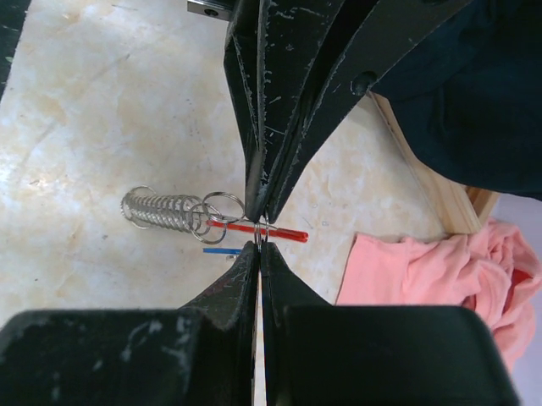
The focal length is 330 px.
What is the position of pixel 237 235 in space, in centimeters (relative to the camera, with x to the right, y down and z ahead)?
(-3.3, 2.9, 32.6)

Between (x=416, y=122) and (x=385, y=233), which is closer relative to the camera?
(x=416, y=122)

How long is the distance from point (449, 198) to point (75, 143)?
1.478ft

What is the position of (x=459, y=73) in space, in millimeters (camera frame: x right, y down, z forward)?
(220, -155, 383)

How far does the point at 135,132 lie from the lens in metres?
0.28

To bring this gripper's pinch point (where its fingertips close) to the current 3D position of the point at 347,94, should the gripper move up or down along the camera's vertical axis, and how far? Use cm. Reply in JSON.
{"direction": "up", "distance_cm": 5.6}

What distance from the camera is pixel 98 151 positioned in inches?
10.30

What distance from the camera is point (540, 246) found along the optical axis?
0.53m

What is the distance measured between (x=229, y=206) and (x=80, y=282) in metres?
0.14

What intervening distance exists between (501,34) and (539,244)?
0.35 metres

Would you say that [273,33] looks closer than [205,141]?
Yes

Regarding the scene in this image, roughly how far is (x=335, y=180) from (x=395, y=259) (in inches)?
5.18

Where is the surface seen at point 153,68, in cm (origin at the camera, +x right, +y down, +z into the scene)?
(-10.2, -12.0, 28.6)

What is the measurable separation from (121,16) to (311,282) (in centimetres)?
31.3

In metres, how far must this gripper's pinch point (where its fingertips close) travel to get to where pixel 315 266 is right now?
0.24

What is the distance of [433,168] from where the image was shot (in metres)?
0.39

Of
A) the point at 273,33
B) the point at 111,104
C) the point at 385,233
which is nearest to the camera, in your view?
the point at 273,33

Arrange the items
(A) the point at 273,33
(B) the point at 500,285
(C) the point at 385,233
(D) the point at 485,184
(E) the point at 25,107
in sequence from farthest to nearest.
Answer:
(B) the point at 500,285 > (C) the point at 385,233 > (D) the point at 485,184 > (E) the point at 25,107 > (A) the point at 273,33

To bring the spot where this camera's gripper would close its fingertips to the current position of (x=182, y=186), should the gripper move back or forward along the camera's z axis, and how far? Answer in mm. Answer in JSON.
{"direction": "forward", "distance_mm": 148}

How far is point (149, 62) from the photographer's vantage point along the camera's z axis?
284 millimetres

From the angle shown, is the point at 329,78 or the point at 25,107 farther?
the point at 25,107

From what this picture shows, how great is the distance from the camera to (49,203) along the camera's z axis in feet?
0.80

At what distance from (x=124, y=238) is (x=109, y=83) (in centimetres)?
12.7

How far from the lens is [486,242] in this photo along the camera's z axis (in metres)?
0.51

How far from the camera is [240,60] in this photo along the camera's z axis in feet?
0.43

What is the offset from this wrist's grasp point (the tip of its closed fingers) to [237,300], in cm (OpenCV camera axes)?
(-0.5, 0.3, -6.7)

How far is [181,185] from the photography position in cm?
29.7
